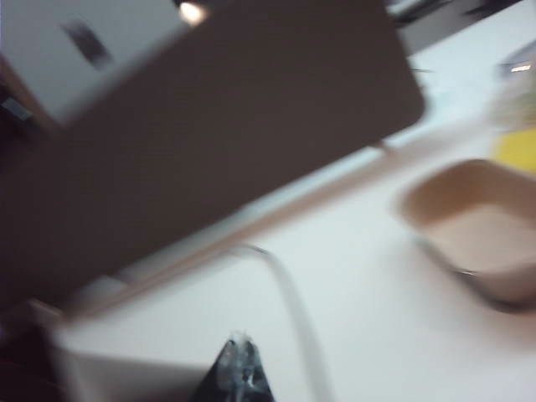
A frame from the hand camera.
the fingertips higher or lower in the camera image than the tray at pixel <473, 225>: lower
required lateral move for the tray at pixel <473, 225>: right
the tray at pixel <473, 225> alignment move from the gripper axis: right: 0.201 m, down: 0.136 m
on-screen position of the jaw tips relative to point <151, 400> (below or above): above
